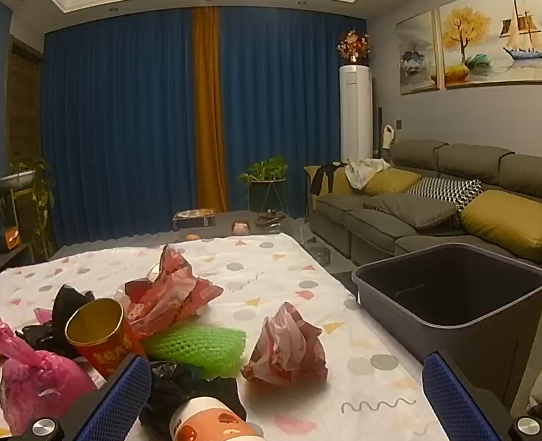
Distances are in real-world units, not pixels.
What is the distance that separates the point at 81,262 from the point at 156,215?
9.074ft

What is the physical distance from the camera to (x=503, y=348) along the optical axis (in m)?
0.30

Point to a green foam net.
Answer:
(200, 343)

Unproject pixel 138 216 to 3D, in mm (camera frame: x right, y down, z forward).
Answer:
(-1381, -65, 3305)

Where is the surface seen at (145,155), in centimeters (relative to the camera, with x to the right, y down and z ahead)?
(-127.2, -68.2, 320.6)

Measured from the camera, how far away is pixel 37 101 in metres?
2.74

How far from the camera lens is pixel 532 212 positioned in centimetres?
131.6

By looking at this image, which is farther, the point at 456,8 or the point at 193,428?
the point at 456,8

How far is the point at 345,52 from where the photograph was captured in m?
3.29

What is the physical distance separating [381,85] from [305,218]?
172.1 cm

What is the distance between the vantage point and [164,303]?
0.34m

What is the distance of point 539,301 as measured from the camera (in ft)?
1.01

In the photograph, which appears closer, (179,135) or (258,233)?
(258,233)

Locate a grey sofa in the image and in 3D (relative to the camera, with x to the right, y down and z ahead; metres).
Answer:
[529,181], at (1.480, -0.285, 1.499)

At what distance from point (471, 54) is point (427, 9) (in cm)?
73.5

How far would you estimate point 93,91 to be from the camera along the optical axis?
115.34 inches

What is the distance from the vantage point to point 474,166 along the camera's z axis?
1.95 m

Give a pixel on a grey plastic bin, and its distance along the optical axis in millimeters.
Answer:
(453, 300), 514 millimeters

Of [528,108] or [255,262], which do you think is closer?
[255,262]

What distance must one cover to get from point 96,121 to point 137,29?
1.07 metres
